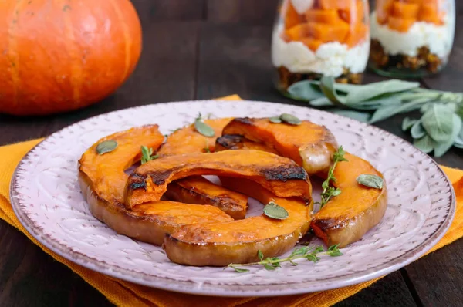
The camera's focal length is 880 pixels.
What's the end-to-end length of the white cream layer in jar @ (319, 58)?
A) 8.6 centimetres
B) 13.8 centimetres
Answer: A
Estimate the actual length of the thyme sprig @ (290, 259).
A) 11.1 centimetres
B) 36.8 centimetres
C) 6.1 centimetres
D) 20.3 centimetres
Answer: C
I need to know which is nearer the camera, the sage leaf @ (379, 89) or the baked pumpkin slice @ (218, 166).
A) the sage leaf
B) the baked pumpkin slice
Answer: B
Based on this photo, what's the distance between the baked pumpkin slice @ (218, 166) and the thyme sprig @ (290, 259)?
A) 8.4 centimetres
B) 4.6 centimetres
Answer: A
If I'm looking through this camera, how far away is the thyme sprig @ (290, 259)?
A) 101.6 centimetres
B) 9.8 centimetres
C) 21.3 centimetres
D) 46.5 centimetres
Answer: D
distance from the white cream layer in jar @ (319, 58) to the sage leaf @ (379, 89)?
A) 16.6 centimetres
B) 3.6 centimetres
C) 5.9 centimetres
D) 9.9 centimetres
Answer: C
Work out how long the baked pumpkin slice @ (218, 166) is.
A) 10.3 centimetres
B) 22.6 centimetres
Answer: A
